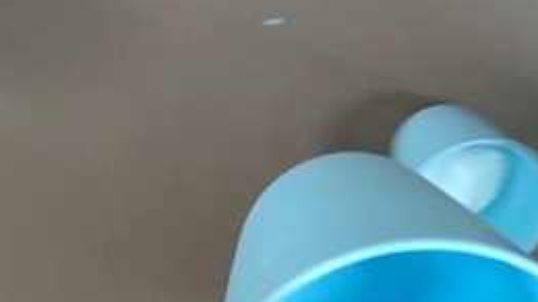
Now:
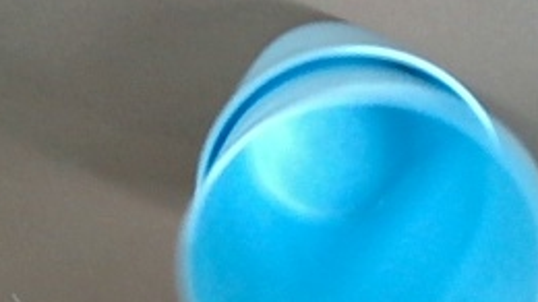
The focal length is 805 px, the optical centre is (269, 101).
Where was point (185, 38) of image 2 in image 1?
[362, 113]
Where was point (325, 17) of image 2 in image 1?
[441, 99]
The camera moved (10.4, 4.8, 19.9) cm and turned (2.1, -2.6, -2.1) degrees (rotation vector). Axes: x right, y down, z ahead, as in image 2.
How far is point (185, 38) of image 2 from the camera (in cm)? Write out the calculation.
In image 1: (362, 113)
Lens distortion: small
With the camera's turn undone = (362, 113) rotated by (-2.1, 2.6, 2.1) degrees = (398, 147)
Disparity in x = 398 - 185 = 213 px
Pixels from centre = 398 - 269 = 129 px
Depth = (focal length * move right - pixels from centre * move ahead) / disparity = (805 * 10.4 - 129 * 19.9) / 213 = (8372 - 2567.1) / 213 = 5804.9 / 213 = 27.3 cm
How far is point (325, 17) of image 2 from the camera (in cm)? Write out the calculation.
In image 1: (441, 99)
Lens distortion: small
With the camera's turn undone = (441, 99) rotated by (-2.1, 2.6, 2.1) degrees = (479, 136)
Disparity in x = 479 - 325 = 154 px
Pixels from centre = 479 - 269 = 210 px
Depth = (focal length * move right - pixels from centre * move ahead) / disparity = (805 * 10.4 - 210 * 19.9) / 154 = (8372 - 4179) / 154 = 4193 / 154 = 27.2 cm
